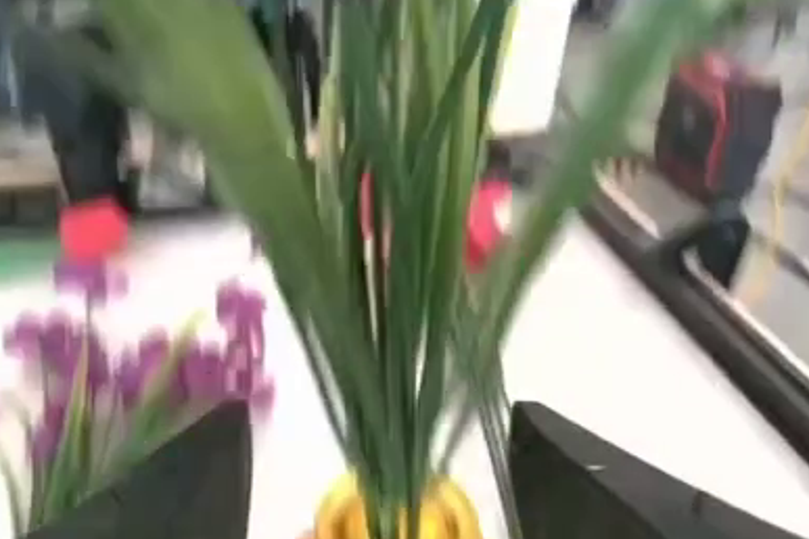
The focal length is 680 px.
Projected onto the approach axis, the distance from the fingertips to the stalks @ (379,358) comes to 8mm.
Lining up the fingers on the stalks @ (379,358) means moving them 0mm left and 10mm up.
